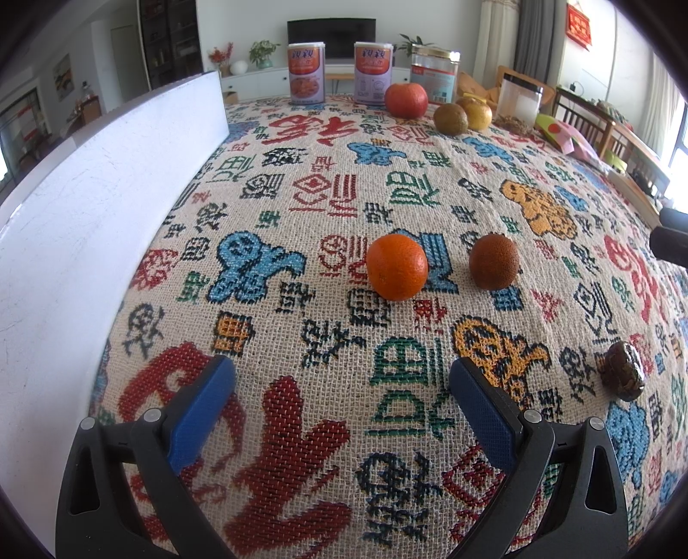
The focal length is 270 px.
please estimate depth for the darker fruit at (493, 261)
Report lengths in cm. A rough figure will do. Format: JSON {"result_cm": 12}
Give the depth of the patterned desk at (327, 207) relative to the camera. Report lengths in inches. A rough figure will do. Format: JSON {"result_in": 7}
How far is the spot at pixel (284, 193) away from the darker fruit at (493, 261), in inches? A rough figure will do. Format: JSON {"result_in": 6}
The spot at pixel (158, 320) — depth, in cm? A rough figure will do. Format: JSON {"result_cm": 13}
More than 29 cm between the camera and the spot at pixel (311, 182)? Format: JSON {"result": false}
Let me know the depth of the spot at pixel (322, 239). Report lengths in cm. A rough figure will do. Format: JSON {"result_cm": 17}
